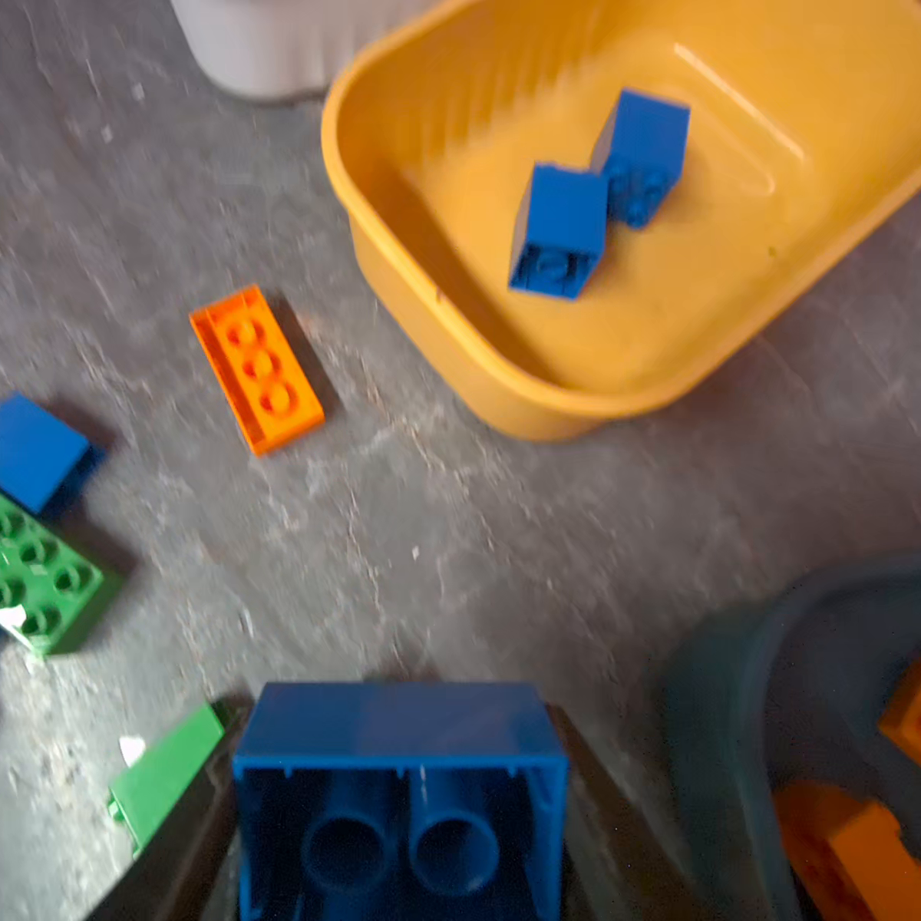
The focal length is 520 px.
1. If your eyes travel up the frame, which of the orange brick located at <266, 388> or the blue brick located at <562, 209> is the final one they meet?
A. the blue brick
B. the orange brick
A
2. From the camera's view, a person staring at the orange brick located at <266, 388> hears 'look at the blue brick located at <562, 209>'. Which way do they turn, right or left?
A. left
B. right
B
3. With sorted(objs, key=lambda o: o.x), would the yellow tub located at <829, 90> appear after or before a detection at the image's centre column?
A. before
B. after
B
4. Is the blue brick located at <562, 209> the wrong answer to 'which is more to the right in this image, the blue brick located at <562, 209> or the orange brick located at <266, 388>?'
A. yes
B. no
B
